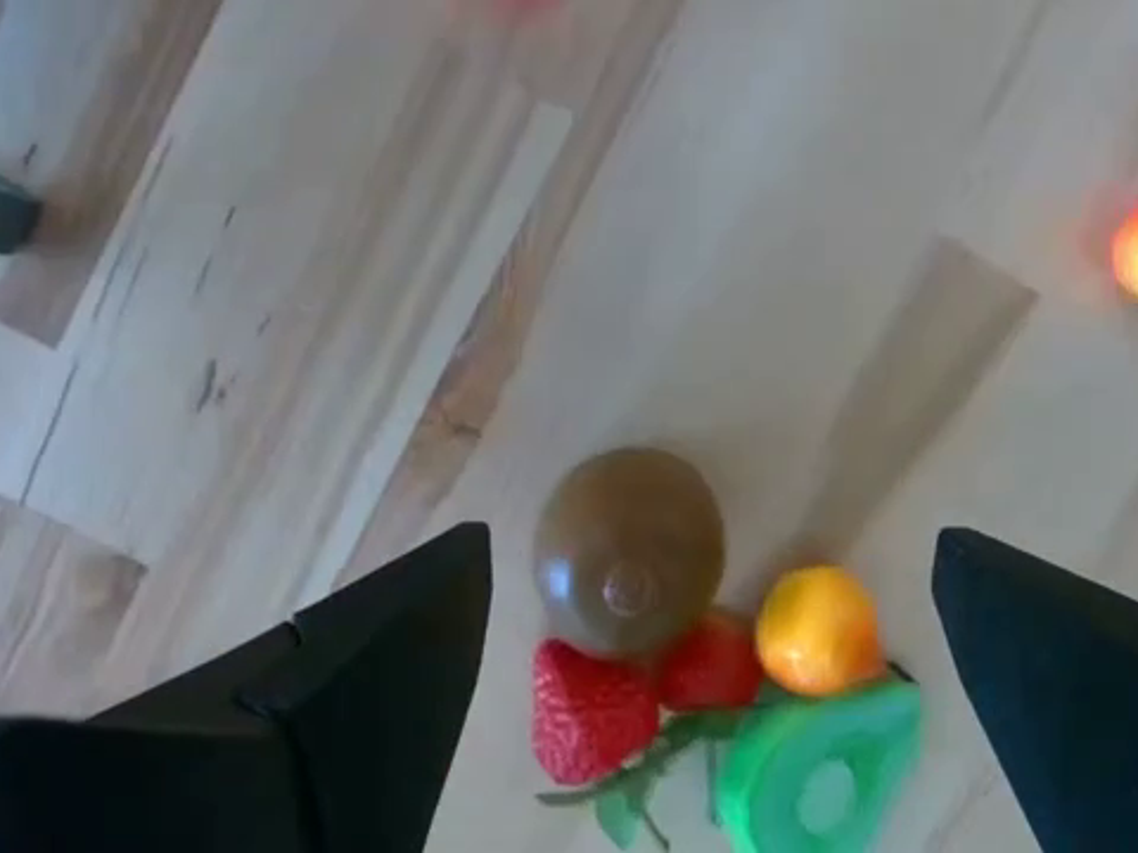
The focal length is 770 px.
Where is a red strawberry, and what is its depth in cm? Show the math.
Location: (596, 700)
Opposite edges: (534, 712), (657, 712)
Size in the image = 657 − 534 = 123 px
Actual size ≈ 3.0 cm
Distance = focal length × actual size ÷ size in the image = 770 × 3.0 ÷ 123 = 18.8 cm
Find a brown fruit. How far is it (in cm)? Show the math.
Location: (631, 524)
Opposite edges: (629, 449), (629, 655)
Size in the image = 655 − 449 = 206 px
Actual size ≈ 5.1 cm
Distance = focal length × actual size ÷ size in the image = 770 × 5.1 ÷ 206 = 19.1 cm
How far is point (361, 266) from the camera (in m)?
0.193
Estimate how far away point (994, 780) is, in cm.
21.6
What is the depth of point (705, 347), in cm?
19.9
